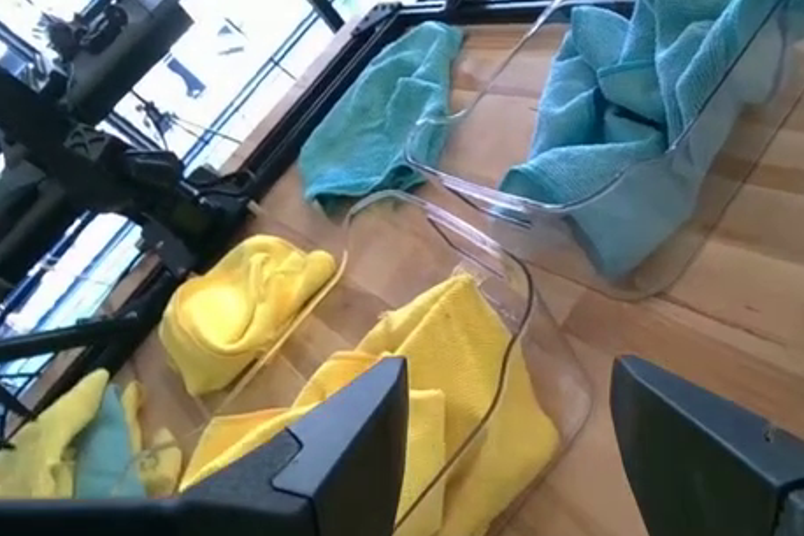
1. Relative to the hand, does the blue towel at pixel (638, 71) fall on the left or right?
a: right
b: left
a
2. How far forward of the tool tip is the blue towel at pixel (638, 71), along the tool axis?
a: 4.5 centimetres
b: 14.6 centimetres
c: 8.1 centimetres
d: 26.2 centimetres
d
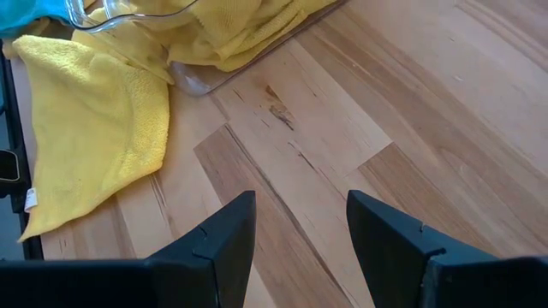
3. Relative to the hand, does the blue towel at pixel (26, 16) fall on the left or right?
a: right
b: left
b
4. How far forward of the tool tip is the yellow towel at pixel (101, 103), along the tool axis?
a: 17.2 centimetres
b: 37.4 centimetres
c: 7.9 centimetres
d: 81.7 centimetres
a
